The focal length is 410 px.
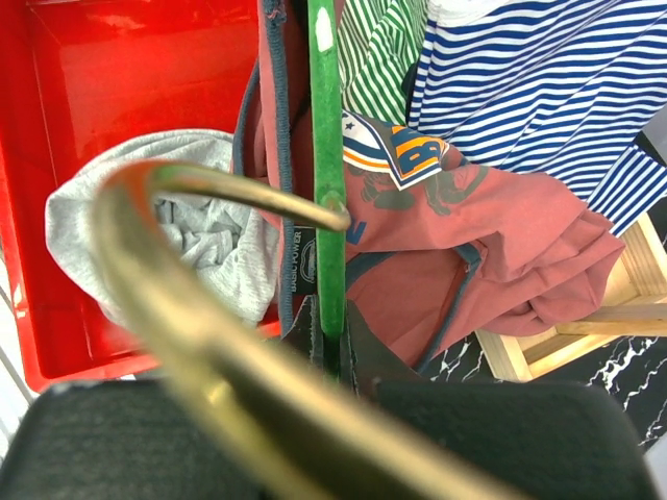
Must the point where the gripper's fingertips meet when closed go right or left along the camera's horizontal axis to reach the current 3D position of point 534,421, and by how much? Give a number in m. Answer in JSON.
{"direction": "right", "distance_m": 0.017}

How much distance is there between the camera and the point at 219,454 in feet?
0.102

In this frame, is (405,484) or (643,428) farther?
(643,428)

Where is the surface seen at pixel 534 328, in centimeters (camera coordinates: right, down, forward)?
(20.4, 7.7, 42.1)

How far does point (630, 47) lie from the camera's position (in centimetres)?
33.3

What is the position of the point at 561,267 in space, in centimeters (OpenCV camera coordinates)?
(19.5, 1.1, 35.4)

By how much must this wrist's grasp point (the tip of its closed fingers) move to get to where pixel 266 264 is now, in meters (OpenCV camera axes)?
(-0.059, -0.011, 0.200)

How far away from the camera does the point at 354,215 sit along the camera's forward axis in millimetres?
296

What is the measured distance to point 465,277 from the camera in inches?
13.74

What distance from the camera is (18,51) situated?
0.413 m

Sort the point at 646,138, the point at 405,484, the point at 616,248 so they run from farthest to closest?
1. the point at 646,138
2. the point at 616,248
3. the point at 405,484

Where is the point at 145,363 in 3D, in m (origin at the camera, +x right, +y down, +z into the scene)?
(-0.162, 0.091, 0.341)

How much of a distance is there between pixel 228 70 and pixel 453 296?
358mm

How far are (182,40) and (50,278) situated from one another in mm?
300

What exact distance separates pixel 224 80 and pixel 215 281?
0.841ft

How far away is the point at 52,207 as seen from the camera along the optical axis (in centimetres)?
35.7

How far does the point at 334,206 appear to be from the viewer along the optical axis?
0.317 ft

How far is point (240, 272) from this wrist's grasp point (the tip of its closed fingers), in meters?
0.205

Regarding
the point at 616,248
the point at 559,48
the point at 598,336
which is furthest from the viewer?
the point at 598,336

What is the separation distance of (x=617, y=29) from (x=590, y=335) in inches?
11.74

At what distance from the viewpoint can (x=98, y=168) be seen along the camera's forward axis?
1.165 ft

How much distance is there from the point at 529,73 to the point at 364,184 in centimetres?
14.5

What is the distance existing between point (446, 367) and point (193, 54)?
18.23 inches

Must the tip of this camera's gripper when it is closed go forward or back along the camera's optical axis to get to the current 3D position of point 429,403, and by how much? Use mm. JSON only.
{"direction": "back", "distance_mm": 117}

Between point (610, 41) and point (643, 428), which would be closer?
point (610, 41)

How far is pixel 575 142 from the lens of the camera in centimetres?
38.9
